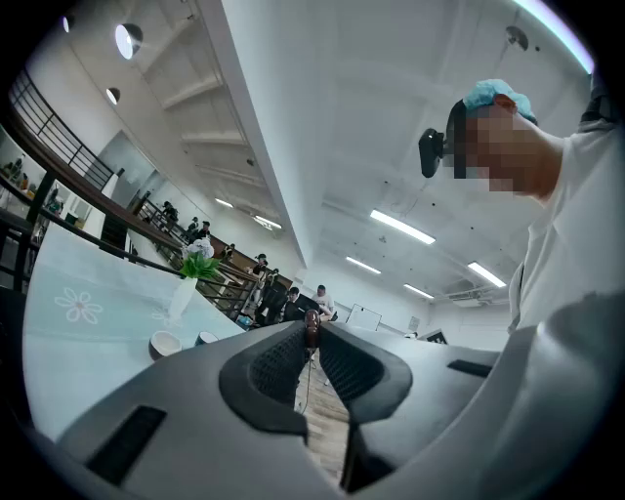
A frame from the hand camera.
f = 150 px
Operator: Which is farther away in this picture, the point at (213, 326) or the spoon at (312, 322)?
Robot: the point at (213, 326)
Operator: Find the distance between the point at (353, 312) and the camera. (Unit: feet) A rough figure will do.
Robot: roughly 17 feet
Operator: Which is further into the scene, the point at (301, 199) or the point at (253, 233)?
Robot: the point at (253, 233)
